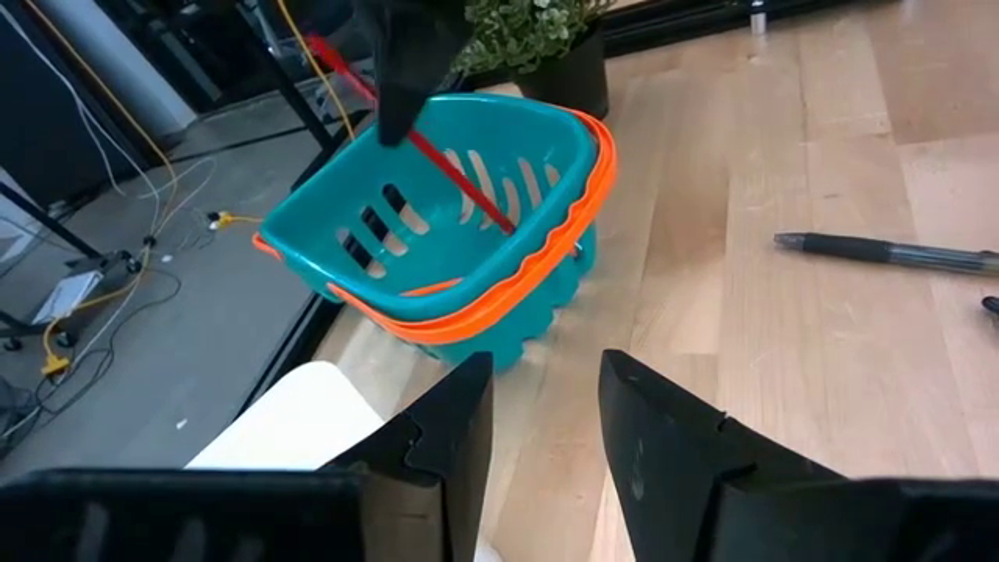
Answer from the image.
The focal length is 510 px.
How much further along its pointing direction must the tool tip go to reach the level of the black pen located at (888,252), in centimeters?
15.0 centimeters

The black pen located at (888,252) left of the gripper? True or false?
False

